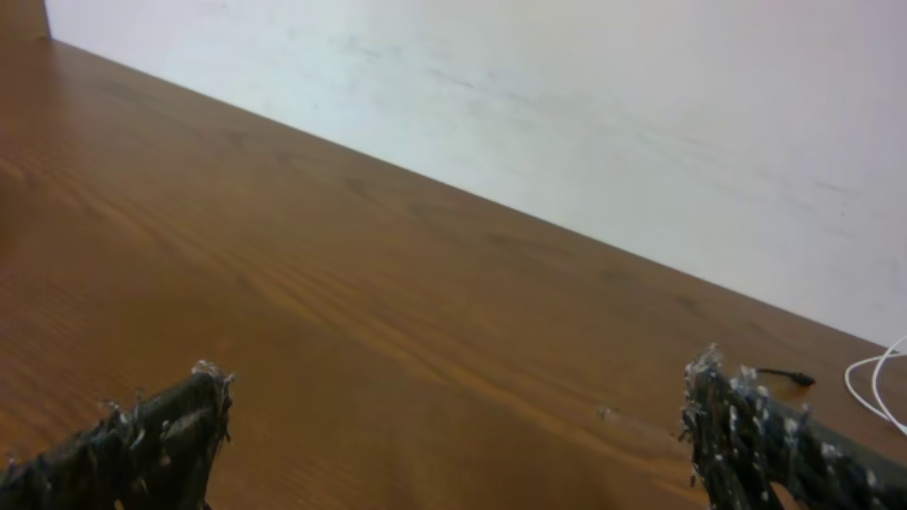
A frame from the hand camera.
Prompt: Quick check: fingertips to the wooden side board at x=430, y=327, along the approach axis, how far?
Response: 0.251 meters.

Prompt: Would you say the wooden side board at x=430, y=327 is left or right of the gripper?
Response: Left.

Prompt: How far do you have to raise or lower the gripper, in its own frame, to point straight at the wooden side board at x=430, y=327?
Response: 0.145 meters down.

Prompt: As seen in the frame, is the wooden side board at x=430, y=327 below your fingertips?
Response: No.

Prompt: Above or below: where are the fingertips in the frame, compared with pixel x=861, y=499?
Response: Above.

